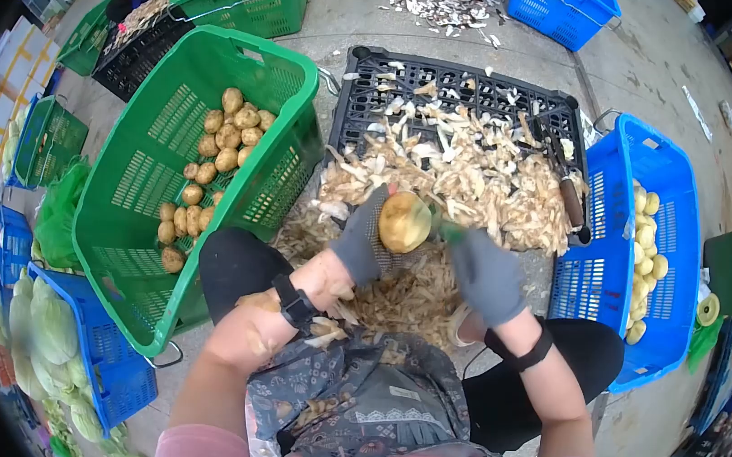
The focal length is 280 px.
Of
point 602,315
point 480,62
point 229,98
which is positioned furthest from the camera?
point 480,62

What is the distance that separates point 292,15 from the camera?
77.4 cm

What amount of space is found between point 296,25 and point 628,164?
114.5 centimetres

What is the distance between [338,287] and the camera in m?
0.305

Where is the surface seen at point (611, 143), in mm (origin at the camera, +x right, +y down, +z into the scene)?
(584, -199, 445)

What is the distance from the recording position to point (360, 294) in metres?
0.687

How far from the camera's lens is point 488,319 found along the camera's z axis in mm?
293

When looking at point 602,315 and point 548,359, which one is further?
point 602,315

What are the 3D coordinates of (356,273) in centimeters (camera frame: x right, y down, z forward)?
(-1.1, 5.0, 30.5)

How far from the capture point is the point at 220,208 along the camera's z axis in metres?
0.385

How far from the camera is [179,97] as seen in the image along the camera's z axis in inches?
23.32

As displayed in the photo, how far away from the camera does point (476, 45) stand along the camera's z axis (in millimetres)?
825

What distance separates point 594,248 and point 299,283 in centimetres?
68.6

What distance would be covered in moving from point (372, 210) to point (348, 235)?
3.9 cm

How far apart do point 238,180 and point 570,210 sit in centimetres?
60.1

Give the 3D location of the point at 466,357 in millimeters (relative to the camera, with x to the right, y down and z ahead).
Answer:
(284, 375, 701)

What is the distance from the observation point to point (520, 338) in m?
0.275

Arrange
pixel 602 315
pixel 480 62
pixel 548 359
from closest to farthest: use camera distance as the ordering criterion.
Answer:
pixel 548 359 < pixel 602 315 < pixel 480 62

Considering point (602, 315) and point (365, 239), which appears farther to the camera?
point (602, 315)

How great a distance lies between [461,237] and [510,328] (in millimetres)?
130

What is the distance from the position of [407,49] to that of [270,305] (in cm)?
91.8

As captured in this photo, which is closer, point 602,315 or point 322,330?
point 322,330

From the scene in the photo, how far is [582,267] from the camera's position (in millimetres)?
565
